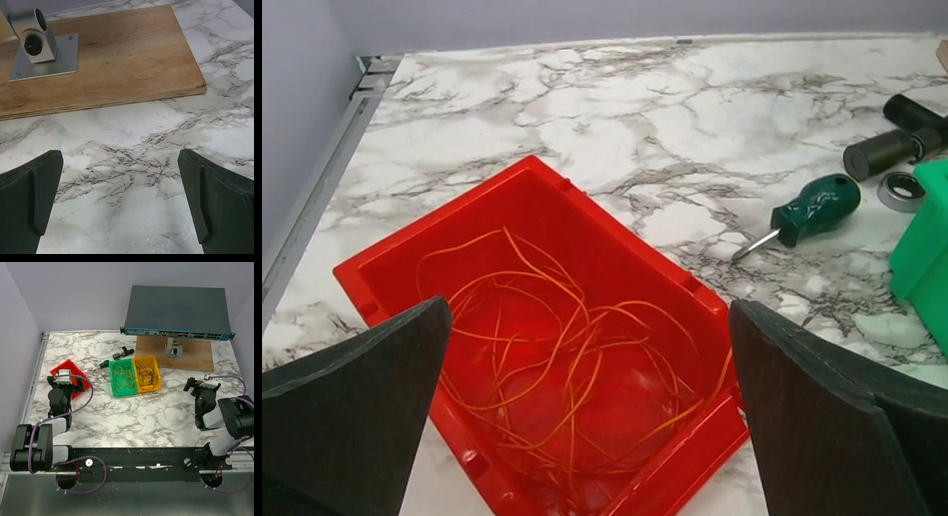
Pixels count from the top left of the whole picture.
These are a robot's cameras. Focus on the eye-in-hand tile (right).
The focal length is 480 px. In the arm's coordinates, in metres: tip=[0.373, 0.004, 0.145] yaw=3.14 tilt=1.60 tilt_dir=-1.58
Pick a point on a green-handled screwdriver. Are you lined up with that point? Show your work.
Green-handled screwdriver: pixel (815, 209)
Where the gripper would land if it went straight down: (606, 455)
Gap right in the picture ≈ 0.135 m
Gap up in the picture ≈ 0.141 m
Picture right, in the arm's axes = (cos(yaw), sin(yaw)) = (cos(3.14), sin(3.14)) = (-1.000, 0.002)
Picture up, in the arm's axes = (-sin(yaw), cos(yaw)) = (-0.002, -1.000)
Move = gap right × picture right + gap up × picture up = 0.135 × (-1.000, 0.002) + 0.141 × (-0.002, -1.000) = (-0.135, -0.141) m
Goal = tip + move = (0.373, 0.004) + (-0.135, -0.141) = (0.238, -0.137) m
Distance to move = √((-0.135)² + (-0.141)²) = 0.195 m
Lined up (within 0.02 m)? 0.195 ≥ 0.02, so no
